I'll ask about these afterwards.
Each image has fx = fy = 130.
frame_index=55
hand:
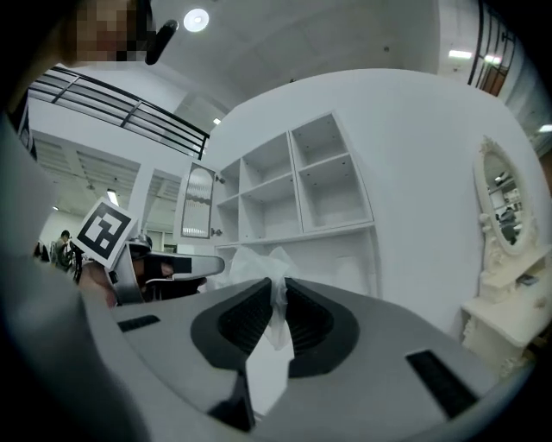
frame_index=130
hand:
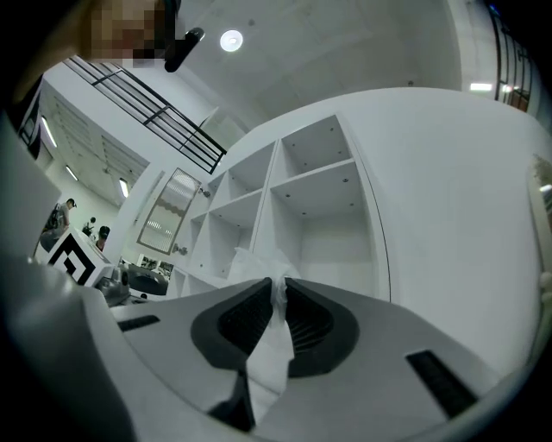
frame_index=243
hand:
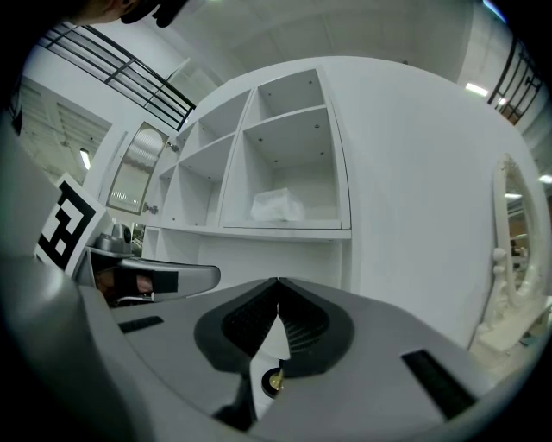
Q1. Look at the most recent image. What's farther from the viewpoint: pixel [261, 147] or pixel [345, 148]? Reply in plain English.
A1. Pixel [261, 147] is farther.

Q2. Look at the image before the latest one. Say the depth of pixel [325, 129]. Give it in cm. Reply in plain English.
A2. 47.1 cm from the camera.

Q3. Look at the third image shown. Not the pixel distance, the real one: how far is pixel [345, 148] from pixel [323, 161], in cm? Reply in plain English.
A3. approx 28.0 cm

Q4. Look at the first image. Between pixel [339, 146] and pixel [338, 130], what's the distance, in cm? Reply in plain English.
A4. Close to 18.7 cm.

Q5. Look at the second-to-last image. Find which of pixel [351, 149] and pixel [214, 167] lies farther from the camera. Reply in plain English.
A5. Pixel [214, 167] is farther.

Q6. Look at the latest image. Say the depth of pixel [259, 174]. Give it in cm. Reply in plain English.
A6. The camera is 45.3 cm from pixel [259, 174].

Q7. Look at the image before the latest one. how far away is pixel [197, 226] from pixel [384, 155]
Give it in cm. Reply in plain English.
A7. ~117.1 cm

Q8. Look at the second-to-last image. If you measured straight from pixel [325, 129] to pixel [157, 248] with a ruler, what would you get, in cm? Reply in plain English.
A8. Looks like 107.9 cm.

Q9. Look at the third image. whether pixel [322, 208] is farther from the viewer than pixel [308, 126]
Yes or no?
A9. Yes.

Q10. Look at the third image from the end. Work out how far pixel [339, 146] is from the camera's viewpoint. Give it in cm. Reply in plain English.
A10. The depth is 76.2 cm.

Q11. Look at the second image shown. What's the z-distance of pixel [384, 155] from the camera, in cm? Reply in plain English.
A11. 46.4 cm, roughly.

